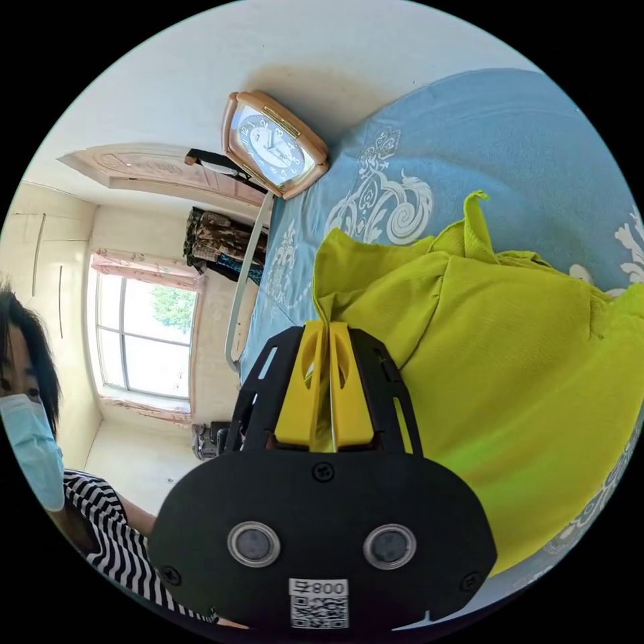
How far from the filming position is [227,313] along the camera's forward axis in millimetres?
2707

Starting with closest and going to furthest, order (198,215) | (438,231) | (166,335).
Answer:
(438,231), (198,215), (166,335)

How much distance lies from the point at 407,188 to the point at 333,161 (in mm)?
326

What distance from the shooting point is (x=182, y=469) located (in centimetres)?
256.8

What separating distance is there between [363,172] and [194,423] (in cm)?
447.5

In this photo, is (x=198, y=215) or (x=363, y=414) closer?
(x=363, y=414)

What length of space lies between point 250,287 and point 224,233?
1170 millimetres

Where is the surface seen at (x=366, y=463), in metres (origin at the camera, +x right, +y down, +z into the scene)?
(0.012, 0.040, 0.046)

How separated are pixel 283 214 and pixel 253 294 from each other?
227.4 cm

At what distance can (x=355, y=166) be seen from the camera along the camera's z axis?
294 mm

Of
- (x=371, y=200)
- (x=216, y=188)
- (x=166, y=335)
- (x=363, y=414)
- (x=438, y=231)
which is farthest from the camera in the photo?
(x=166, y=335)

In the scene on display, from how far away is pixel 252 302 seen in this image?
9.177ft

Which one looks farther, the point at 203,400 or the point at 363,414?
the point at 203,400

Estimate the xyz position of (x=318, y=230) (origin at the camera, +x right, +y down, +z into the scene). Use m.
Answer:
(-0.013, -0.214, 0.387)

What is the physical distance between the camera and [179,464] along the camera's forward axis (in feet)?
8.382

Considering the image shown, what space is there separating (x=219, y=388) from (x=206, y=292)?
5.832ft

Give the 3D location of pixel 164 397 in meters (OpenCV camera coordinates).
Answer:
(-3.173, 1.394, 2.745)

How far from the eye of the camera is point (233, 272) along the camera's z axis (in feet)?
7.129

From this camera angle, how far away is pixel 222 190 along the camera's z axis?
48.02 inches

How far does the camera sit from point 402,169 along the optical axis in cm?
19.3

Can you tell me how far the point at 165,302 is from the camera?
90.36 inches

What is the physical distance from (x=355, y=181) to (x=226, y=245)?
5.879ft

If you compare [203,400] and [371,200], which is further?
[203,400]
